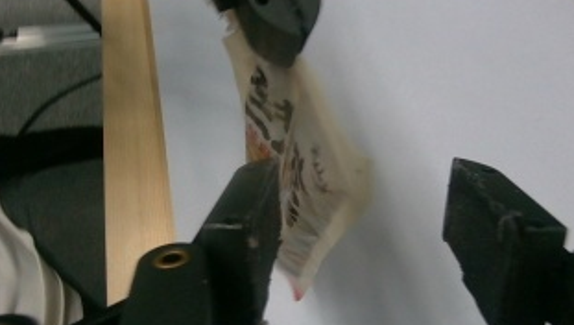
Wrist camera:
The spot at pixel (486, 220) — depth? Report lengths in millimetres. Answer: ~77 millimetres
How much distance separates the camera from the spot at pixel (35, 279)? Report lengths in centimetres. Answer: ~34.2 centimetres
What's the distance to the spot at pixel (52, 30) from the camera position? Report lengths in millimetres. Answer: ~1293 millimetres
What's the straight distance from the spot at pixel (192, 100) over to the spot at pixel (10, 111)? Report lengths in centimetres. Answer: ~106.1 centimetres
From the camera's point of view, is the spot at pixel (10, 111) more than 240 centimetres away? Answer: no
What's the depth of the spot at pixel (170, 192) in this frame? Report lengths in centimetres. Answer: ~32.9 centimetres
